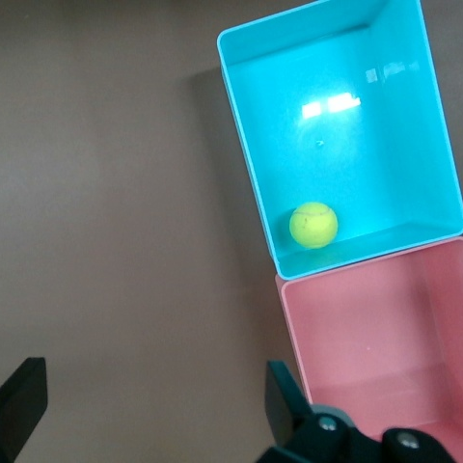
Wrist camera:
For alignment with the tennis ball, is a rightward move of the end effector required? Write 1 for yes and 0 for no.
1

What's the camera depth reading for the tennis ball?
512 mm

